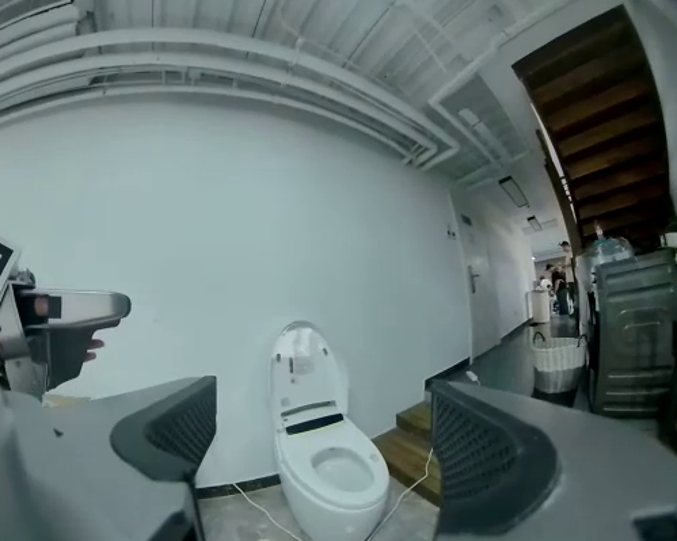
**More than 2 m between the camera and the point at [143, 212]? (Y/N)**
N

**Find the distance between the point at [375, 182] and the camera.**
From the lens, the point at [375, 182] is about 1.68 m away.

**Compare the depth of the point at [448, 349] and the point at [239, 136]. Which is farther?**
Of the point at [448, 349] and the point at [239, 136], the one sitting further away is the point at [448, 349].

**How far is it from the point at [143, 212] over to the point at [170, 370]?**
The straight-line distance between the point at [143, 212] and the point at [170, 370] is 0.81 m.

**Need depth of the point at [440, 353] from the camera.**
The distance from the camera to the point at [440, 353] is 1.72 m.

